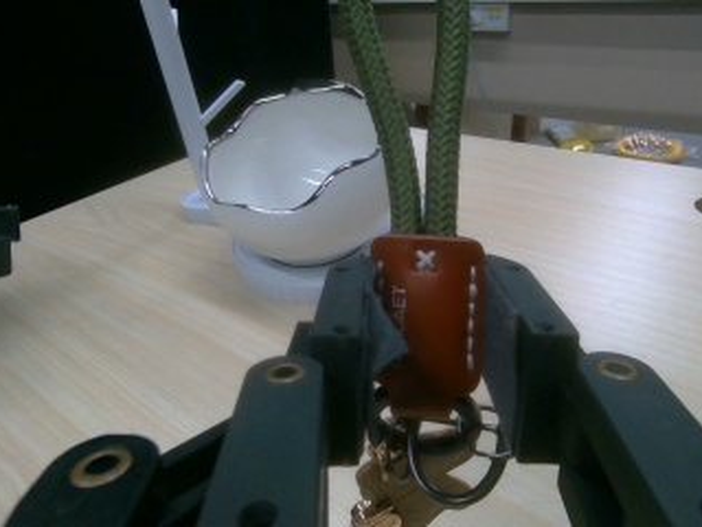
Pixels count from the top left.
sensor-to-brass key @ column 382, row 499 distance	9.3 centimeters.
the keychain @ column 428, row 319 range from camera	8.3 centimeters.
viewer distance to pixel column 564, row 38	140.5 centimeters.
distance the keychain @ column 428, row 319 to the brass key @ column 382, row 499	3.9 centimeters.
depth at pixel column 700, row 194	38.6 centimeters.
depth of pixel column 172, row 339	30.2 centimeters.
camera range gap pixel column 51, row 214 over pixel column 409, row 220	39.4 centimeters.
